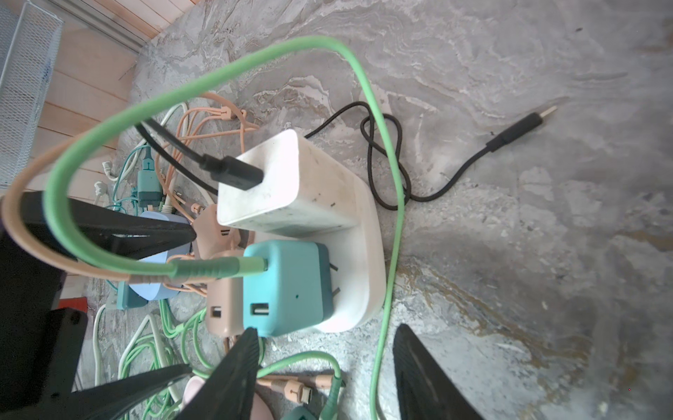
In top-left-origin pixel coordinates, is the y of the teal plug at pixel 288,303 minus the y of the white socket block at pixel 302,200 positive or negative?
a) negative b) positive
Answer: b
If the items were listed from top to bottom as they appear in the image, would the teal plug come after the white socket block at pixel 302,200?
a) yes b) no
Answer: a
